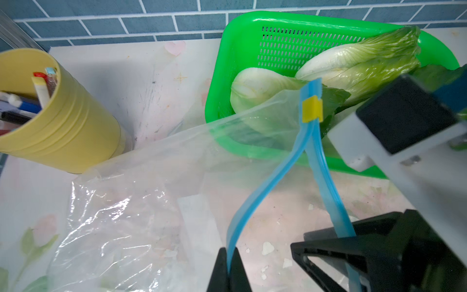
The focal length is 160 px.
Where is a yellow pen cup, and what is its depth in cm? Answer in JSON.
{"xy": [73, 135], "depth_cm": 20.0}
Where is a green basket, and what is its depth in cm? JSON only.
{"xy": [273, 41], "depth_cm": 32.0}
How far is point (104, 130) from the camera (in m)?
0.240
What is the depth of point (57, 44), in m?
0.411
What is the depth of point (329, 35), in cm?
29.8
